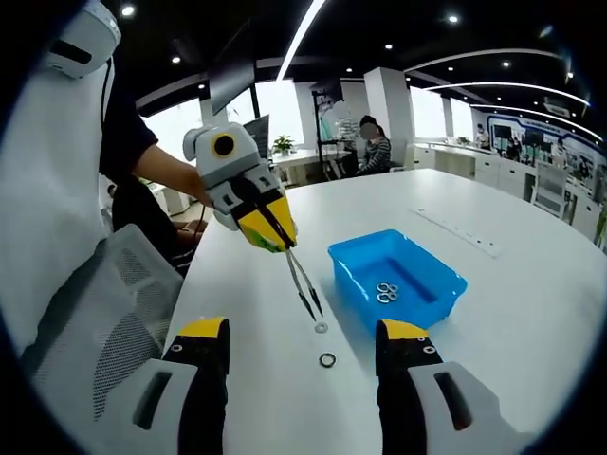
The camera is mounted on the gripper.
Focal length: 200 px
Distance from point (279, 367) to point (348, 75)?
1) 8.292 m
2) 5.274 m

2) 5.274 m

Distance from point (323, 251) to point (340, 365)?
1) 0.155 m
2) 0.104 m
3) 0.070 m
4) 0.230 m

4) 0.230 m

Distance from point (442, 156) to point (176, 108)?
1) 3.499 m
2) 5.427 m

2) 5.427 m

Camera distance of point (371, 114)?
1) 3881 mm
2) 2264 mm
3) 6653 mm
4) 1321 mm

1) 3881 mm

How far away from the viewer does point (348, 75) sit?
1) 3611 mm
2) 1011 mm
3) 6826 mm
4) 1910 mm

1) 3611 mm

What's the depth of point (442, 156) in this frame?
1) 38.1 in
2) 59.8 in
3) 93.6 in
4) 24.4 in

3) 93.6 in

